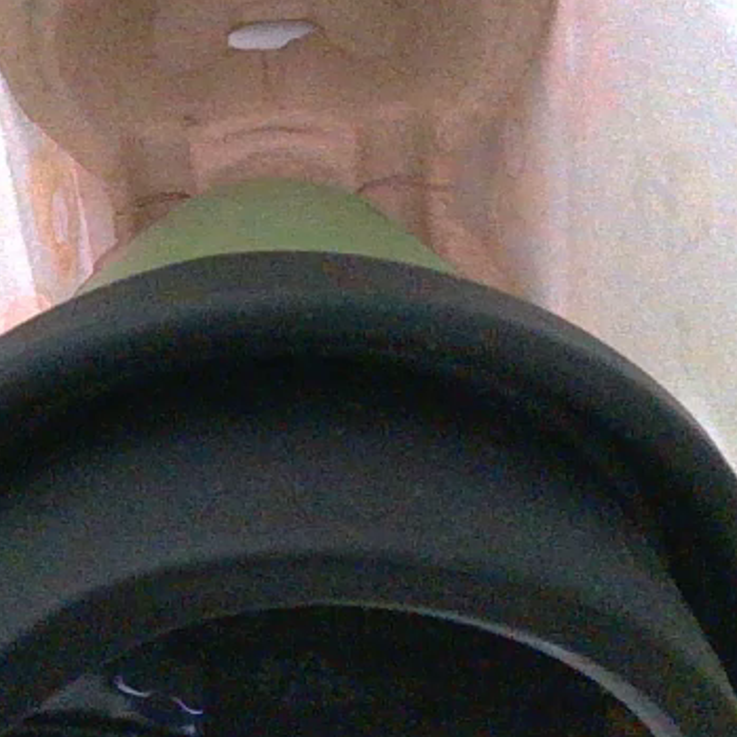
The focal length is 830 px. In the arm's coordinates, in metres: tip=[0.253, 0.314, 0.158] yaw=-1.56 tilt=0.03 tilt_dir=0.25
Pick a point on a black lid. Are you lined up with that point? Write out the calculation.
Black lid: pixel (292, 406)
Going straight down, the gripper lands at: (286, 676)
Error right in the picture ≈ 0.000 m
Error up in the picture ≈ 0.043 m
Picture right, in the arm's axes = (cos(yaw), sin(yaw)) = (cos(-1.56), sin(-1.56)) = (0.011, -1.000)
Picture up, in the arm's axes = (-sin(yaw), cos(yaw)) = (1.000, 0.011)
Move = error right × picture right + error up × picture up = 0.000 × (0.011, -1.000) + 0.043 × (1.000, 0.011) = (0.043, 0.000) m
New position = tip + move = (0.253, 0.314) + (0.043, 0.000) = (0.296, 0.314) m
Distance to move = √(0.043² + 0.000²) = 0.043 m
Lined up (within 0.02 m)? 0.043 ≥ 0.02, so no
